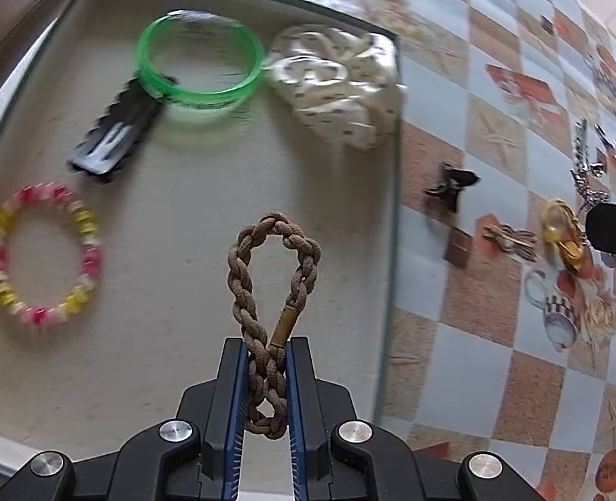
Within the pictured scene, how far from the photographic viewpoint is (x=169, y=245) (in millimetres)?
204

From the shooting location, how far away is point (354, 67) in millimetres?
233

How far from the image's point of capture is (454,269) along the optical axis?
26.1cm

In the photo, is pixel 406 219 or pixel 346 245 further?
pixel 406 219

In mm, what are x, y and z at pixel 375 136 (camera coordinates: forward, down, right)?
(221, -61, 37)

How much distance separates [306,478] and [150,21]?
0.901ft

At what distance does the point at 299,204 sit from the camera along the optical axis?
234 mm

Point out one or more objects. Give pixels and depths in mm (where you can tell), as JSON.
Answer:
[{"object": "shallow tray", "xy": [168, 295], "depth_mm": 198}, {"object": "brown braided cord bracelet", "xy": [274, 281]}, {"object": "cream hair scrunchie", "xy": [335, 84], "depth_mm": 213}, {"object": "pink-and-yellow bead bracelet", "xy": [46, 254]}, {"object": "green bangle", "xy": [202, 67]}, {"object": "black hair clip", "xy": [114, 135], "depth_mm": 201}]

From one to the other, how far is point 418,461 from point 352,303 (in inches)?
5.96

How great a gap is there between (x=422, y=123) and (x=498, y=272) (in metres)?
0.118

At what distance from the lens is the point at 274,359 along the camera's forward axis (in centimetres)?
12.1

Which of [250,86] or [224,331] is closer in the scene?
[224,331]

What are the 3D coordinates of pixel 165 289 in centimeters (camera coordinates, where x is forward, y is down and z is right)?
(19.9, 1.9, -7.0)

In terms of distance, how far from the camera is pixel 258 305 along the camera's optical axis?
21.2 centimetres

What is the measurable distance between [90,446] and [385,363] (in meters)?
0.150

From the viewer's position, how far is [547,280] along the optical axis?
0.939 feet

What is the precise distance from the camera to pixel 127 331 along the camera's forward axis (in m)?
0.187

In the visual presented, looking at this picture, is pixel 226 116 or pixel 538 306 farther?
pixel 538 306
